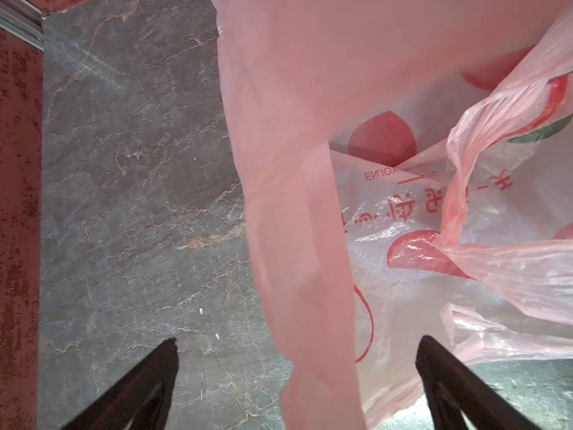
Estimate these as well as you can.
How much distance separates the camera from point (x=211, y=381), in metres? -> 0.247 metres
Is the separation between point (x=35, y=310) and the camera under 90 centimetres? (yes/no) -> Yes
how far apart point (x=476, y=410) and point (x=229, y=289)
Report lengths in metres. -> 0.214 metres
